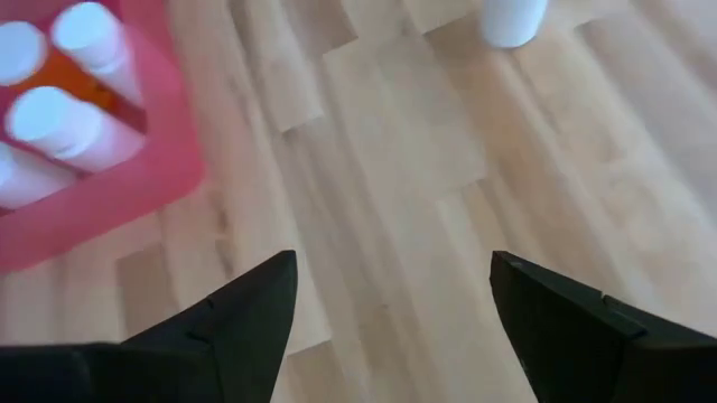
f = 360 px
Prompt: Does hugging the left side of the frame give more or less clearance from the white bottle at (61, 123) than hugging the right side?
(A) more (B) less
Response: B

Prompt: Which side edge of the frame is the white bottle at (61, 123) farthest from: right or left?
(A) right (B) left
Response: A

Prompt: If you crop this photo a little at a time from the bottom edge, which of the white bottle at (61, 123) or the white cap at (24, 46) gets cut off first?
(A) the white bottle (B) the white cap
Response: A

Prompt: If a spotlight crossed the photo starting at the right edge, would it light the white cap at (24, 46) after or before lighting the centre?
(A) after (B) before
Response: A

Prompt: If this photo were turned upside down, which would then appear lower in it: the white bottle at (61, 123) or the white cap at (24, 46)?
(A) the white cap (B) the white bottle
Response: A

